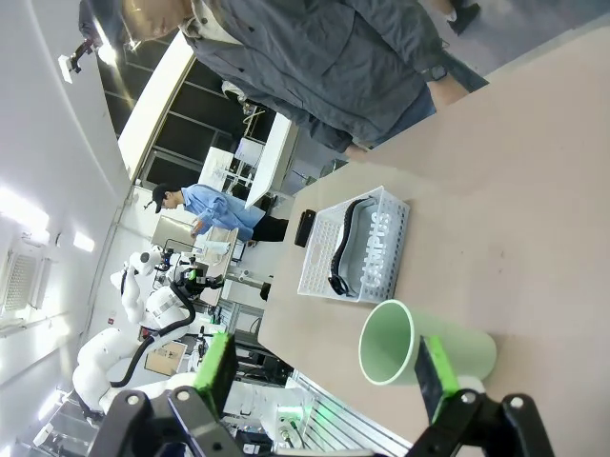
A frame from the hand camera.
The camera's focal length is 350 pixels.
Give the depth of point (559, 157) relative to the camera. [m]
Roughly 0.348 m.
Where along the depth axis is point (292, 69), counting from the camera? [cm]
It's about 68.2 cm away.
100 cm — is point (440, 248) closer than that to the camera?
yes
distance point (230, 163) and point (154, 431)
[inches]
About 192.9 in apart.
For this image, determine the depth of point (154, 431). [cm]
I'd say 8.4 cm.
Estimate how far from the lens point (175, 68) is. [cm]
The camera is 514.5 cm from point (175, 68).
